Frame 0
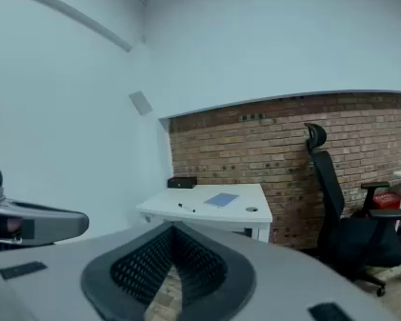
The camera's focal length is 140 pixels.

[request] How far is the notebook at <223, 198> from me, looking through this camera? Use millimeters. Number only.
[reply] 939
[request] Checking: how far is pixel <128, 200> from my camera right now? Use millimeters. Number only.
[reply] 1022
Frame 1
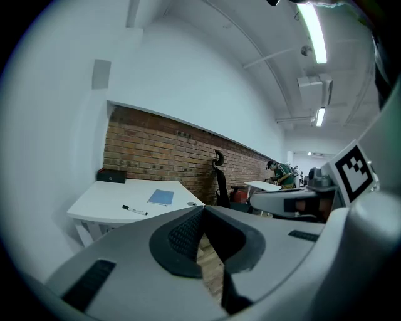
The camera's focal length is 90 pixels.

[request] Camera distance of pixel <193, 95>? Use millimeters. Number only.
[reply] 930
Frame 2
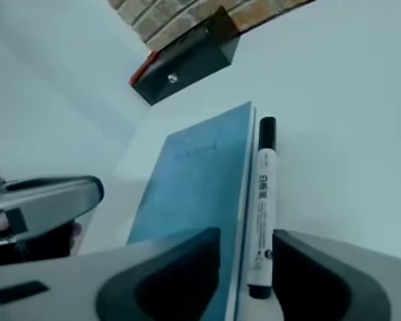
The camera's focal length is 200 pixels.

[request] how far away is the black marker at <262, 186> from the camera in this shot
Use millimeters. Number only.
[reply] 143
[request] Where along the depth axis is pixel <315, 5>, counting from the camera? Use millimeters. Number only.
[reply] 271
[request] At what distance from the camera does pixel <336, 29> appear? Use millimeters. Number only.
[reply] 195
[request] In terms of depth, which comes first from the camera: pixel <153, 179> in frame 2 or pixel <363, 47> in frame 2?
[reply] pixel <363, 47> in frame 2
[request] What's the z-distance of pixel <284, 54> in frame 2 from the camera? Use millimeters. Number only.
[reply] 242
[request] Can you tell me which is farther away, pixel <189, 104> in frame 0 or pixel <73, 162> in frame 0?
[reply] pixel <189, 104> in frame 0
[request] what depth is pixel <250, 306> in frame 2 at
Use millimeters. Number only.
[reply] 116
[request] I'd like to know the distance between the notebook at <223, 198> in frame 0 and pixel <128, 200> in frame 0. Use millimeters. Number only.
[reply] 721
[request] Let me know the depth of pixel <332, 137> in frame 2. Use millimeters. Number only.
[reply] 136
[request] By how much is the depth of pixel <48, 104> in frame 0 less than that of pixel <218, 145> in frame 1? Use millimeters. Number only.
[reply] 933
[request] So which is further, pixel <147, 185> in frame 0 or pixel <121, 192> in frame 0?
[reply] pixel <147, 185> in frame 0
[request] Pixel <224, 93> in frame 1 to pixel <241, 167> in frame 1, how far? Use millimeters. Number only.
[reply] 1372
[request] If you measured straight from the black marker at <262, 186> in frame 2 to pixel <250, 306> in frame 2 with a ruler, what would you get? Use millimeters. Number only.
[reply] 84
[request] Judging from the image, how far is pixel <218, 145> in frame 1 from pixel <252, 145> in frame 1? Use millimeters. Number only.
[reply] 836
